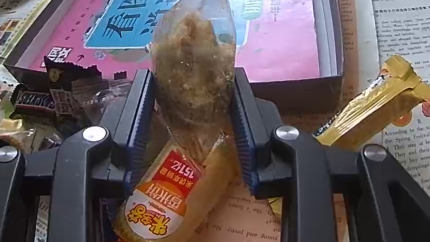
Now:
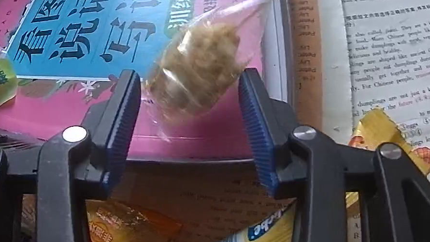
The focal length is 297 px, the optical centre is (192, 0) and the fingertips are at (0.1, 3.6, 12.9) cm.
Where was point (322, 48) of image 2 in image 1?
[358, 30]
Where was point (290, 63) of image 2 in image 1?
[339, 40]
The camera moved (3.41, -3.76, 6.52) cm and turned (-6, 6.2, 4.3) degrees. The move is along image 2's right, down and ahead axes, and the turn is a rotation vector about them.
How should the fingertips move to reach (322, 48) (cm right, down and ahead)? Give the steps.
Match in image 1: (358, 30)
Lens distortion: large, but it mostly cancels out here
Without the rotation = (358, 30) rotated by (6, -6.2, -4.3) degrees = (318, -13)
Parallax in y = -13 - 48 = -61 px
Pixels from centre = -13 - 0 = -13 px
Depth = (focal length × move down - pixels from centre × move ahead) / parallax = (297 × (-3.76) - (-13) × 6.52) / (-61) = (-1116.72 - (-84.76)) / (-61) = -1031.96 / (-61) = 16.9 cm
Right of the camera ≈ 8.1 cm
Down from the camera ≈ 3.0 cm
From the fingertips = (right, down, depth) - fingertips = (8.1, 3.0, 16.9) - (0.1, 3.6, 12.9) = (8.0, -0.6, 4.0) cm
Is that point where the fingertips would close? no
